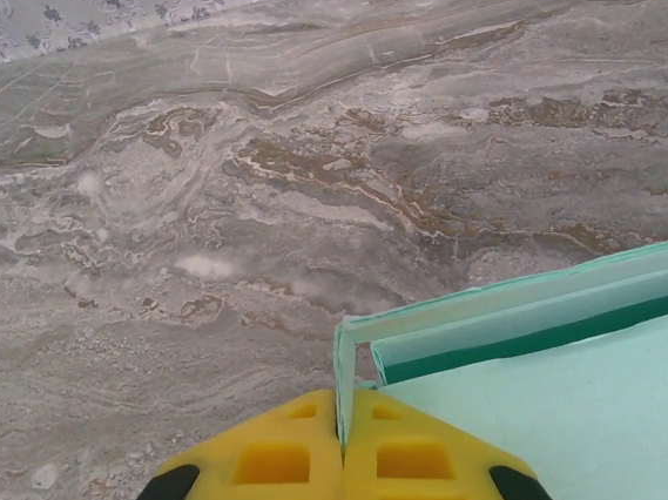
What's the z-distance of the point at (321,171) from the camera?
=> 27.5 centimeters
From this vantage point, how far off is the point at (19,289)?
=> 25.2 centimeters
What's the camera depth reading for the point at (355,28)?
=> 35.6 centimeters
Where along the depth axis is the point at (127,128), counting from the camera?
=> 31.9 centimeters
Quick one: depth of the point at (203,225)?
=> 26.2 centimeters
